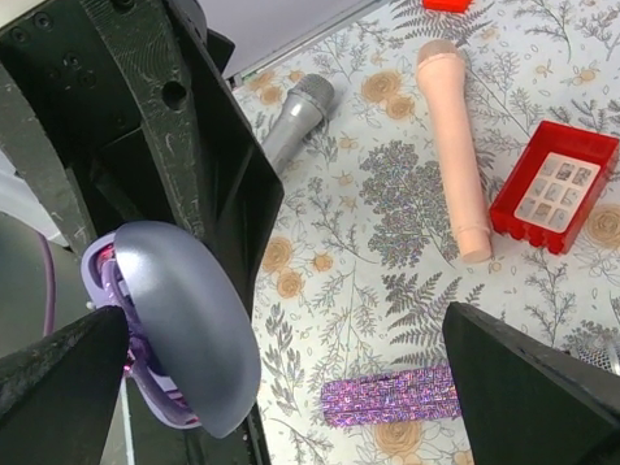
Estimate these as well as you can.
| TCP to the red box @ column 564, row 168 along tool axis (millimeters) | 281 |
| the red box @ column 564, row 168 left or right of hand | right |
